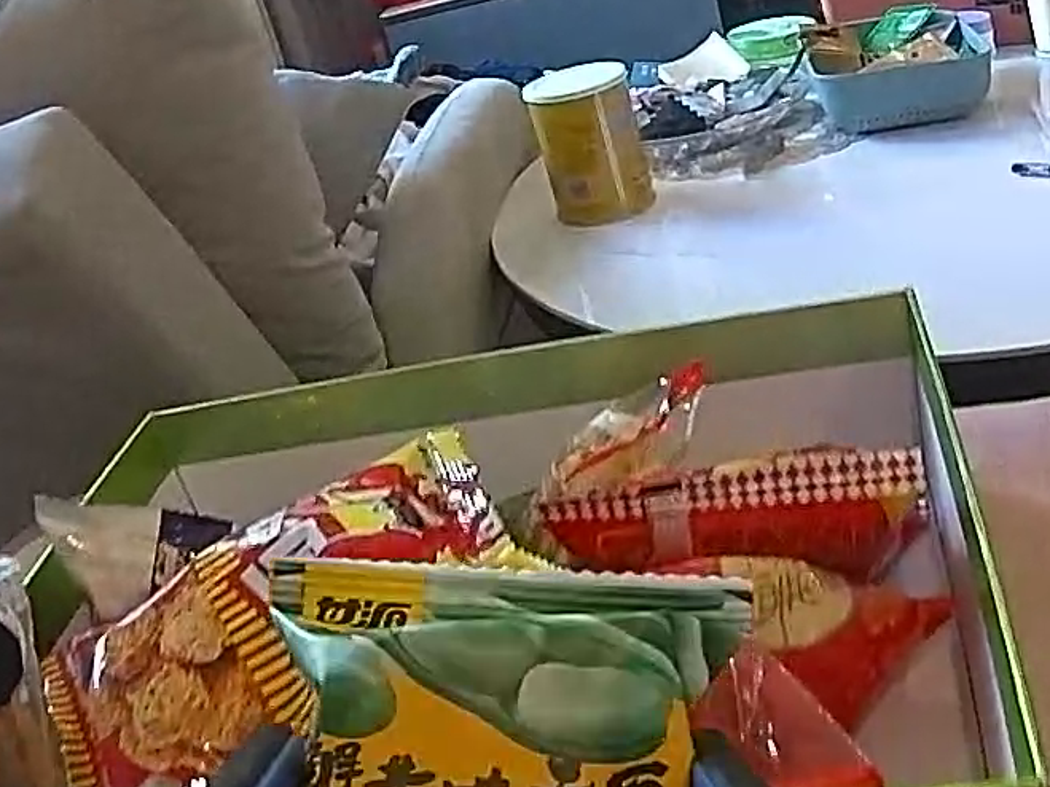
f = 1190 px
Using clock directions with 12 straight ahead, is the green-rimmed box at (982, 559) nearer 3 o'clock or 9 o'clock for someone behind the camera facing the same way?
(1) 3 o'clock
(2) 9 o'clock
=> (1) 3 o'clock
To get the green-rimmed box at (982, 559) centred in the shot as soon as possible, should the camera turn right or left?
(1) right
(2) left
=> (1) right
